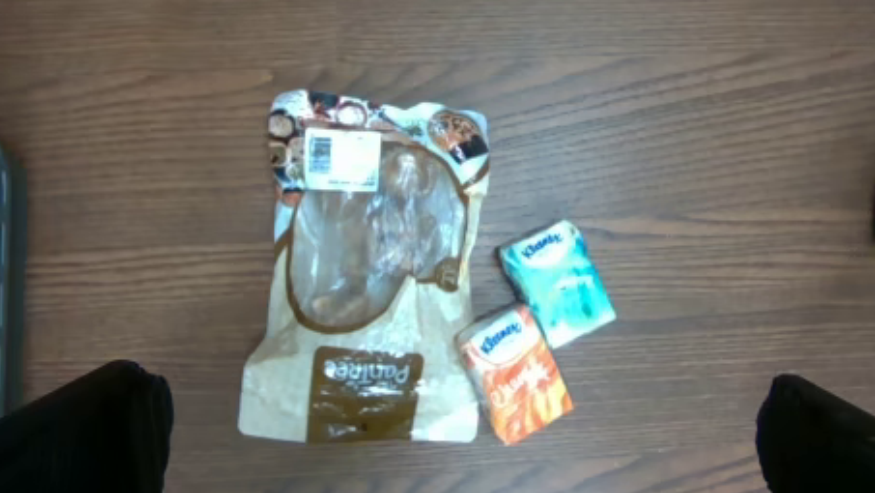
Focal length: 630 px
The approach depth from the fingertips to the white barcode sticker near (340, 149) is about 30.5 cm.
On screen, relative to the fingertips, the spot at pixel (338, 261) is higher.
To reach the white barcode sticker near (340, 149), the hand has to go left.
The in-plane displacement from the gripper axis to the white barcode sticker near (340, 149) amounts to 8.0 cm left and 9.2 cm down.
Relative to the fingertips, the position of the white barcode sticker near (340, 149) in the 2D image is higher.
